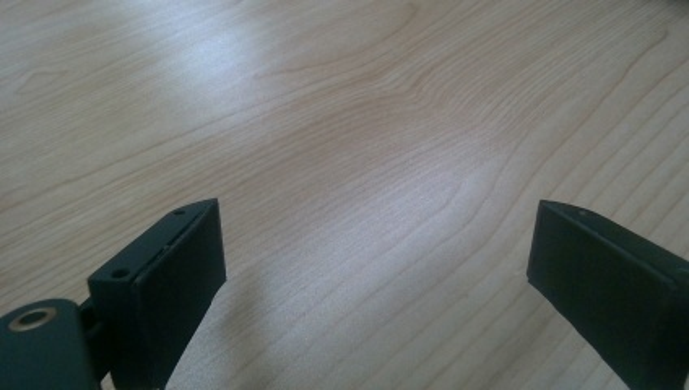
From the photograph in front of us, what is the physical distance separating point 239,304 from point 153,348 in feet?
0.148

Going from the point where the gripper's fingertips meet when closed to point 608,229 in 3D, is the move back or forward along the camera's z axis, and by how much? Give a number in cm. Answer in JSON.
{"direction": "back", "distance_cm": 3.9}

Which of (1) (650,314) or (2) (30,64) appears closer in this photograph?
(1) (650,314)

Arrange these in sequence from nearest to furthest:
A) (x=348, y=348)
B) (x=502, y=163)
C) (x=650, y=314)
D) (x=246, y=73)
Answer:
(x=650, y=314)
(x=348, y=348)
(x=502, y=163)
(x=246, y=73)

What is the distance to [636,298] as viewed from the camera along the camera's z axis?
6.5 cm

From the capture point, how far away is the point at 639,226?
12.5 centimetres

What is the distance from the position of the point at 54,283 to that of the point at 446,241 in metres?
0.129

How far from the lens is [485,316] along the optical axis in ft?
0.358

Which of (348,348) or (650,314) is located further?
(348,348)

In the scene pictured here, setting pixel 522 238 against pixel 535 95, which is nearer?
pixel 522 238

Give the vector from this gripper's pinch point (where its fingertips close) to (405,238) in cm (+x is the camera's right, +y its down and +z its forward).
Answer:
(1.1, 0.7, 0.8)

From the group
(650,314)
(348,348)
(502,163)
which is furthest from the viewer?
(502,163)

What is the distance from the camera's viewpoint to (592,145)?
0.471 ft

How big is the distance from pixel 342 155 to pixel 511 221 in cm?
6.7

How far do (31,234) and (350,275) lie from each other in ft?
0.362

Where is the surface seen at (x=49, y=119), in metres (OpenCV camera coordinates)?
(-0.123, -0.032, 0.146)

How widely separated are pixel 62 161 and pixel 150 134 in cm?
3.3

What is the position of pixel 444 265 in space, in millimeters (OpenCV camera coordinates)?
(33, 23, 117)

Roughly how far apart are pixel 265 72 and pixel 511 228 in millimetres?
123

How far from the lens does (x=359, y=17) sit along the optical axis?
184 millimetres

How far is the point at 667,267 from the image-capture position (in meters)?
0.062

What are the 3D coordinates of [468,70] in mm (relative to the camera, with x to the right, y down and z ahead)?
(58, -58, 165)

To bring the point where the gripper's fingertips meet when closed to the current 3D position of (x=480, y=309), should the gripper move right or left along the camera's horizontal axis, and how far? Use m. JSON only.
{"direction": "right", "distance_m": 0.033}

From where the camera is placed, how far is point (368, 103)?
0.503 feet

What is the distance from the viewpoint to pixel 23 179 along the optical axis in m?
0.131

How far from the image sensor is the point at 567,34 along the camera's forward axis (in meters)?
0.179

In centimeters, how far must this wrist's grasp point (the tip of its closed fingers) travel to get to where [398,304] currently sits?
2.8
